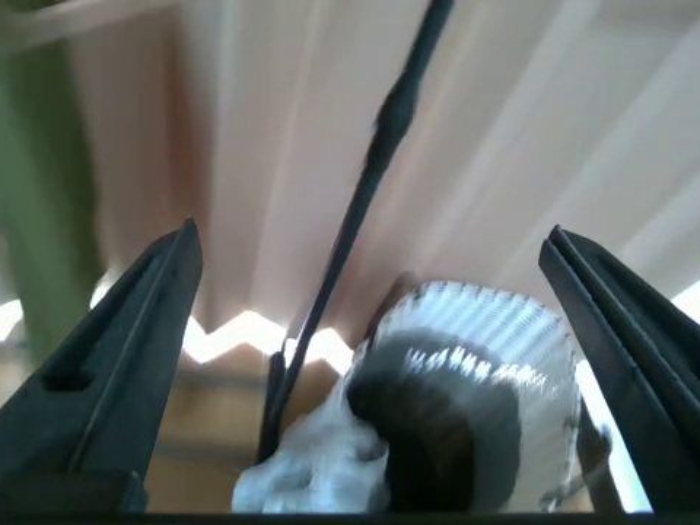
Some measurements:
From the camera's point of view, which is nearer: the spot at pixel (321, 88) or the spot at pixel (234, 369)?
the spot at pixel (321, 88)
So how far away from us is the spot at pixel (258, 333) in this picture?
about 110.5 centimeters
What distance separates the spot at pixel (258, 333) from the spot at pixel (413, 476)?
about 46.2 centimeters
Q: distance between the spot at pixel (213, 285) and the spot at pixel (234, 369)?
about 20.5 centimeters
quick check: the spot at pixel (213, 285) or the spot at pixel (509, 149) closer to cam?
the spot at pixel (509, 149)
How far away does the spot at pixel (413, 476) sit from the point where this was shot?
about 101.3 centimeters
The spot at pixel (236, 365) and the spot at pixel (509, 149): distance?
about 71.1 centimeters
